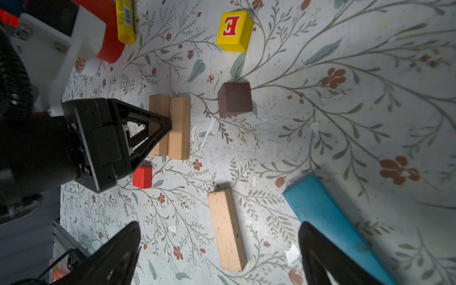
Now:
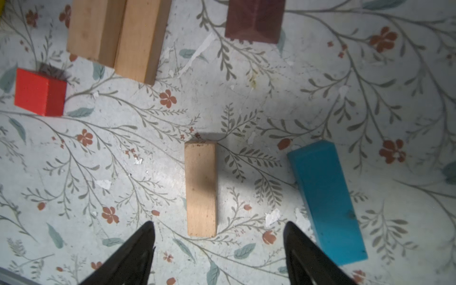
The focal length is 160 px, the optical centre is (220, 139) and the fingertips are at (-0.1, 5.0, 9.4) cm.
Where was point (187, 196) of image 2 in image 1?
[215, 234]
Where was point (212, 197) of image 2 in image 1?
[232, 234]
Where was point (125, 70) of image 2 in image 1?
[172, 155]
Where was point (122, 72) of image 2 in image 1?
[171, 156]
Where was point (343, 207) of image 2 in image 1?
[349, 239]
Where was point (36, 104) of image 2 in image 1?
[139, 183]
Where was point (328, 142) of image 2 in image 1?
[312, 174]
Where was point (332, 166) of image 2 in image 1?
[319, 197]
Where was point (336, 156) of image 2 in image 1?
[322, 187]
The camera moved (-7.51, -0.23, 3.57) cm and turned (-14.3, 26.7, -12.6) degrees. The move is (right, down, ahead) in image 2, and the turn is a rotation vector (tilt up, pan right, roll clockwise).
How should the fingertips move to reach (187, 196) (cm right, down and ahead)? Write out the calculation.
In image 1: (215, 234)
Lens distortion: small
Without the rotation = (215, 234) rotated by (14.3, -26.7, 12.6) degrees = (120, 184)
Disparity in x = 120 - 187 = -67 px
Pixels from centre = 120 - 220 = -100 px
Depth = (focal length * move right - pixels from centre * move ahead) / disparity = (160 * (-7.51) - (-100) * 3.57) / (-67) = (-1201.6 - (-357)) / (-67) = -844.6 / (-67) = 12.6 cm
Right of the camera: about -2.6 cm
Down from the camera: about 4.2 cm
Offset = (right, down, depth) - fingertips = (-2.6, 4.2, 12.6) - (-0.1, 5.0, 9.4) = (-2.5, -0.8, 3.2) cm
Would the fingertips close on that exact spot? no
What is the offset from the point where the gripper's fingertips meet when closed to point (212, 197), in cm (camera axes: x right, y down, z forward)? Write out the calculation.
In image 1: (232, 234)
Lens distortion: small
Without the rotation = (232, 234) rotated by (14.3, -26.7, 12.6) degrees = (140, 184)
Disparity in x = 140 - 212 = -72 px
Pixels from centre = 140 - 220 = -80 px
Depth = (focal length * move right - pixels from centre * move ahead) / disparity = (160 * (-7.51) - (-80) * 3.57) / (-72) = (-1201.6 - (-285.6)) / (-72) = -916 / (-72) = 12.7 cm
Right of the camera: about -0.6 cm
Down from the camera: about 4.3 cm
Offset = (right, down, depth) - fingertips = (-0.6, 4.3, 12.7) - (-0.1, 5.0, 9.4) = (-0.5, -0.7, 3.3) cm
Would the fingertips close on that exact spot? no
